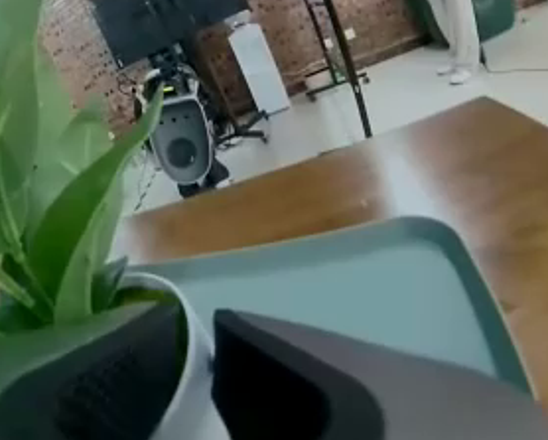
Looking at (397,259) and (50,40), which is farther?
(50,40)

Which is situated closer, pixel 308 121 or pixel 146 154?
pixel 308 121

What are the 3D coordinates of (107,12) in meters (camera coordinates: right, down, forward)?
(-1.263, -1.623, 1.720)

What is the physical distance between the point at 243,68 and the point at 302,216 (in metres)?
2.518

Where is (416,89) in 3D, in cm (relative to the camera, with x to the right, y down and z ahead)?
(110.9, -90.9, 208.3)

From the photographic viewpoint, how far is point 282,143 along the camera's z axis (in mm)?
2145

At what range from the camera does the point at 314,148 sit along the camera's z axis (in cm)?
192.0

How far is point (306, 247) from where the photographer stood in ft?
0.763

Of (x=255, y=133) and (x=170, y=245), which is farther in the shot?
(x=255, y=133)

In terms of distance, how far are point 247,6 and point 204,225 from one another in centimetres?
224.3

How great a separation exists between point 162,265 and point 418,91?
234.1 cm

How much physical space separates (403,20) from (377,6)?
1.028 ft

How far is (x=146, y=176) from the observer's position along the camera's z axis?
2.601 metres

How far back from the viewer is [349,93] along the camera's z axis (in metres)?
2.411

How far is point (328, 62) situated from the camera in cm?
241.6

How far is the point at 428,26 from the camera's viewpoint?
2.537 metres

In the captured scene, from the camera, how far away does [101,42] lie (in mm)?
2420
